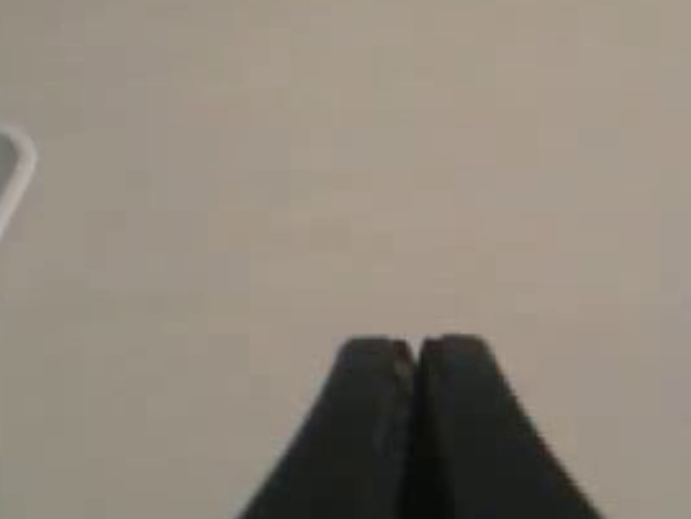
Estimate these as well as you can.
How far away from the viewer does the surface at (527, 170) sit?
About 457 mm.
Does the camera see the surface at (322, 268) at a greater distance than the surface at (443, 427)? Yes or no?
Yes.
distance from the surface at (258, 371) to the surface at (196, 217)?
About 79 mm.
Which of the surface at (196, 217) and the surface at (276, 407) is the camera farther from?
The surface at (196, 217).
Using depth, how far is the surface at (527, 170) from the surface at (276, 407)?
About 137 mm.
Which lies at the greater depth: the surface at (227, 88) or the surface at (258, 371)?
The surface at (227, 88).
